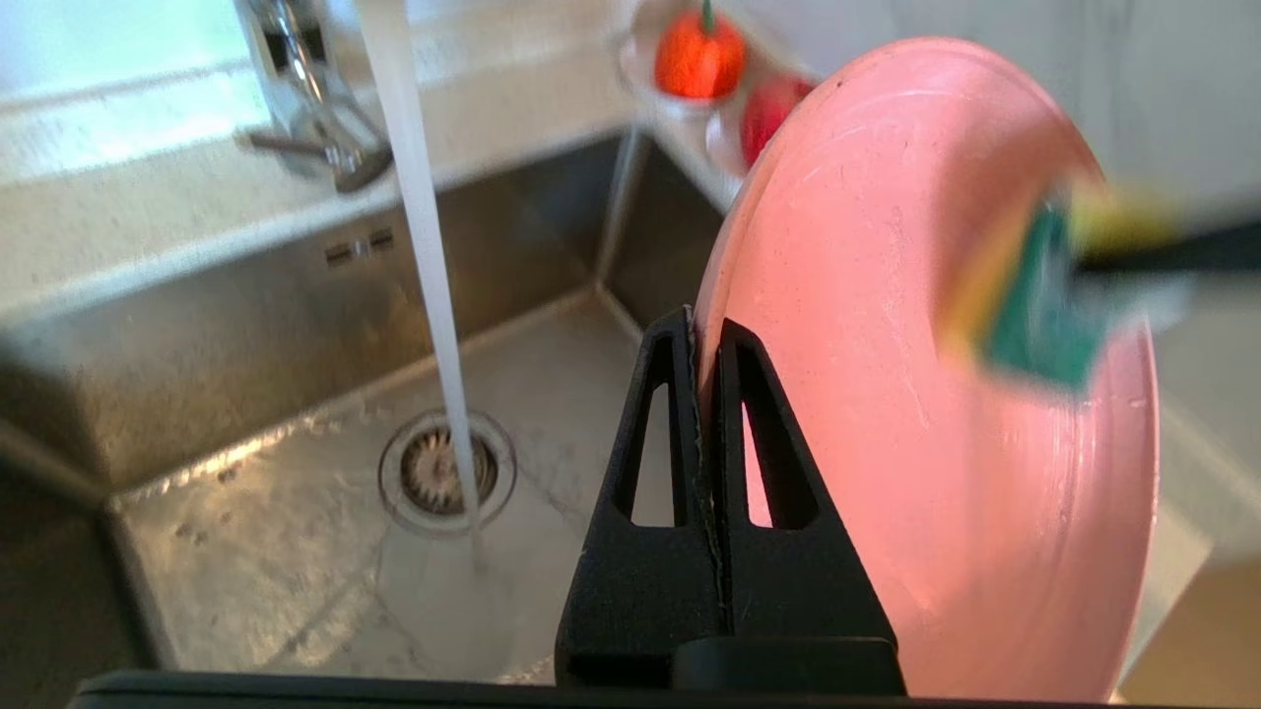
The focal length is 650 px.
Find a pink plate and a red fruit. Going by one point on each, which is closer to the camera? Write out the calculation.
Pink plate: at (991, 476), depth: about 21.5 cm
Red fruit: at (781, 92), depth: about 51.4 cm
Comparison: 21.5 < 51.4
Answer: pink plate
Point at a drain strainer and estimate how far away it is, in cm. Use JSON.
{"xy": [418, 476], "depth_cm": 56.4}
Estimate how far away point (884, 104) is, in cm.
17.3
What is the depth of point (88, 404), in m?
0.412
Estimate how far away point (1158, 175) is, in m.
0.386
